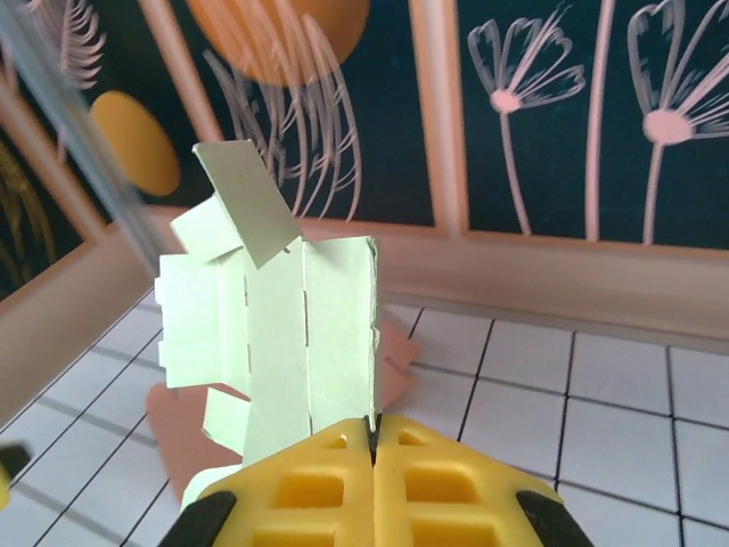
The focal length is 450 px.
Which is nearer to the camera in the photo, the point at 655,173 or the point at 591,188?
the point at 655,173

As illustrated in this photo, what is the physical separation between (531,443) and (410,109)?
38.2 centimetres

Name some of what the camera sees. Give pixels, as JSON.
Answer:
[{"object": "green paper box", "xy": [285, 331]}]

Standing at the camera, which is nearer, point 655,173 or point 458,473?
point 458,473

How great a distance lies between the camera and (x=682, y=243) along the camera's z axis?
1.563 ft

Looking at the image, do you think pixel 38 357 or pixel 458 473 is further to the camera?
pixel 38 357

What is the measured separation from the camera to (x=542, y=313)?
592mm

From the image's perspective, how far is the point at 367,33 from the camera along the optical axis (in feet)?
1.54

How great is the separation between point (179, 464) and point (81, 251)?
18.22 inches

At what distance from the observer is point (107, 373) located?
67.0 cm

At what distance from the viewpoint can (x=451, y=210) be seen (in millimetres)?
567

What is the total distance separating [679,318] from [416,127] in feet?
1.26

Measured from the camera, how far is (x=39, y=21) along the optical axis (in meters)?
0.64

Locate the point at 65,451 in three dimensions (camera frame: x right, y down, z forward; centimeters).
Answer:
(-38.3, 22.2, 57.1)

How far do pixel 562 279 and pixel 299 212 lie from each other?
1.245 ft

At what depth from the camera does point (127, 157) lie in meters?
0.76

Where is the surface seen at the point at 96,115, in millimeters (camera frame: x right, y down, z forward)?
(-435, -264, 723)

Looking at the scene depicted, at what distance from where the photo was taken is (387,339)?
0.59 metres
